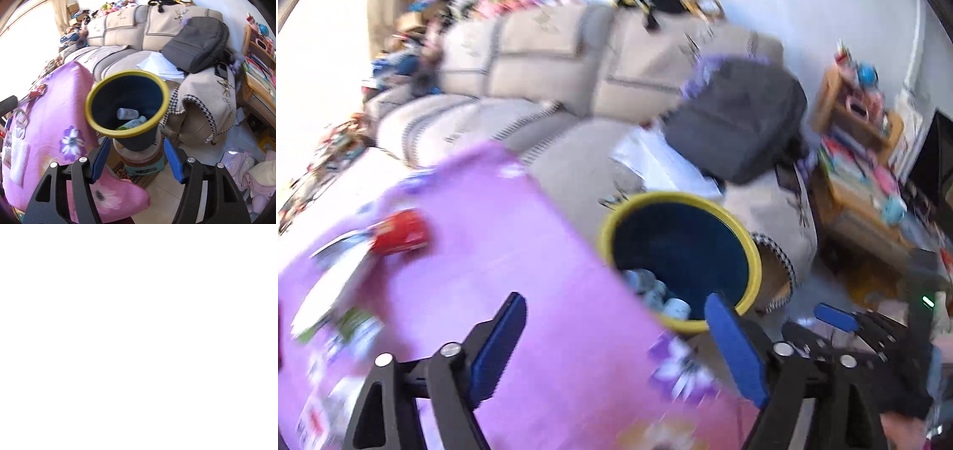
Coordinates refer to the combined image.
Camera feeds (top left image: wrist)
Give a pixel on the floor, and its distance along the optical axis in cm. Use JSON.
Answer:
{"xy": [165, 194], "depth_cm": 58.5}

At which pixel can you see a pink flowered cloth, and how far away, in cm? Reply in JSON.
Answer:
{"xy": [48, 117], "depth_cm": 21.0}

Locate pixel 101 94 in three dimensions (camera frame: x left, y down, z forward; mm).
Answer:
(117, -61, 336)

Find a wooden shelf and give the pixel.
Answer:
[246,38]

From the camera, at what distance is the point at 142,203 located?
0.468ft

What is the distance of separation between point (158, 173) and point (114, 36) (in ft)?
5.348

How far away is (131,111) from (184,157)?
14.14 inches

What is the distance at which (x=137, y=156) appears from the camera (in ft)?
1.385

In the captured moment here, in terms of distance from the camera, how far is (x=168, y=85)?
552 millimetres

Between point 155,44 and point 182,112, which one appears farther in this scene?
point 155,44

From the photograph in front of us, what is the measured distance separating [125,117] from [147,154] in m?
0.180

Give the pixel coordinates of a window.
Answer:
[22, 51]

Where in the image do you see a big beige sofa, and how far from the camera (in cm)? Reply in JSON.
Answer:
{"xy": [138, 34], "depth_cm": 94.9}

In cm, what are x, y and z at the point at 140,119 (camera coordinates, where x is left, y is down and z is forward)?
(-1.2, 3.0, 44.5)

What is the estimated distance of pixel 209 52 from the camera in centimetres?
35.7

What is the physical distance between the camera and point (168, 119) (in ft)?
1.869

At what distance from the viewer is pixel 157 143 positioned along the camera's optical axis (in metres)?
0.439

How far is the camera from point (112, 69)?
0.762m

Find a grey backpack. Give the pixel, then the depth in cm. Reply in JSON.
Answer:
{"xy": [196, 46], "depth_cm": 39.3}

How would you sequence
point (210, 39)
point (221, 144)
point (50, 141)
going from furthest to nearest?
point (221, 144) > point (210, 39) > point (50, 141)

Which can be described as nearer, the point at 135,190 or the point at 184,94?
the point at 135,190

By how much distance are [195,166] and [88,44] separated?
2303 millimetres

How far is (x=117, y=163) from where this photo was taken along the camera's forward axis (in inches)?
30.95
